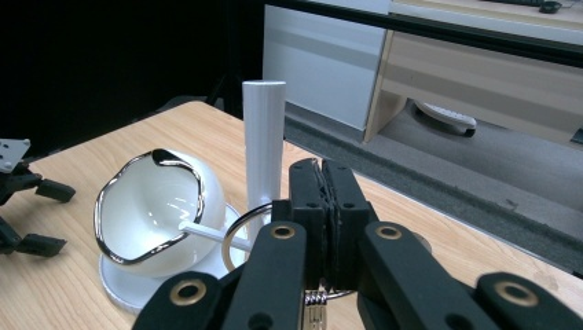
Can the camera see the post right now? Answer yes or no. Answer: Yes.
